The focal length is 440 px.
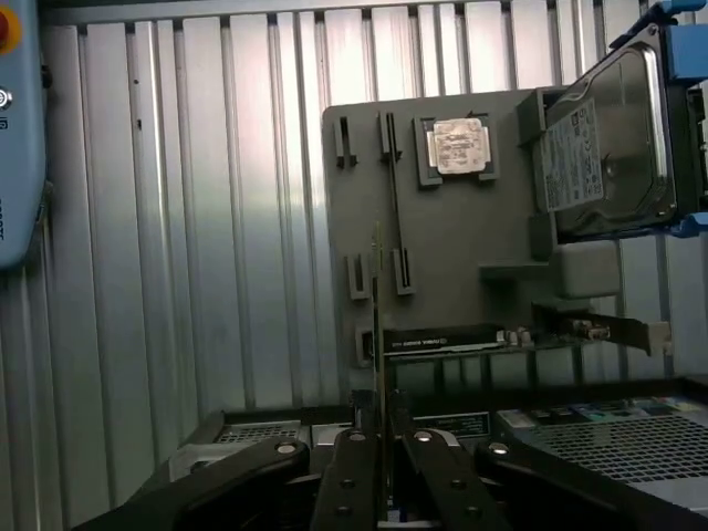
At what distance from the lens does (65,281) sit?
1.165ft

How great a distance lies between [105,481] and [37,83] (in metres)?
0.31

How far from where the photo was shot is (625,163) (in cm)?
24.0

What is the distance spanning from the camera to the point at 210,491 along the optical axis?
3.26 inches

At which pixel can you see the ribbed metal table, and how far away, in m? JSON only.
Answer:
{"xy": [165, 276], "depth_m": 0.357}

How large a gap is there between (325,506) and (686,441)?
11.44 inches

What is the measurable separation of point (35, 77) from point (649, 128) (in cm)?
40.4

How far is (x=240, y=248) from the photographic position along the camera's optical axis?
0.36 m

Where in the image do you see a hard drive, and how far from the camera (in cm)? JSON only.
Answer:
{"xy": [608, 143], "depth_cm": 25.3}

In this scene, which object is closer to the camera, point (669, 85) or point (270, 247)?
point (669, 85)

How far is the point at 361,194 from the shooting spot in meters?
0.35

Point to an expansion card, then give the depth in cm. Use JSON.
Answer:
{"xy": [488, 340], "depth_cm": 28.5}

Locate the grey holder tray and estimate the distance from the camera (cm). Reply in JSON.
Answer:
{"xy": [443, 242], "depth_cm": 35.5}

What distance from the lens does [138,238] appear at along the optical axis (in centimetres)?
35.7

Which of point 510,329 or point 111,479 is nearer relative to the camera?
point 510,329

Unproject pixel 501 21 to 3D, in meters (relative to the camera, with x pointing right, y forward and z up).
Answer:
(0.127, 0.368, 0.213)

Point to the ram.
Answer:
(378, 321)

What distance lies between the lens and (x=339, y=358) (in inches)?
14.11

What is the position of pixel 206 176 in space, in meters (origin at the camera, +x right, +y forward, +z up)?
(-0.121, 0.359, 0.078)

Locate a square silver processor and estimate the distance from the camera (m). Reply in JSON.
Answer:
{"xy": [459, 145], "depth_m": 0.344}

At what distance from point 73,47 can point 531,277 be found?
40.2cm

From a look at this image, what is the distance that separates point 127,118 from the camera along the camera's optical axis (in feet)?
1.18

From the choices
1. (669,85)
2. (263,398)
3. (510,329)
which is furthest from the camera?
(263,398)
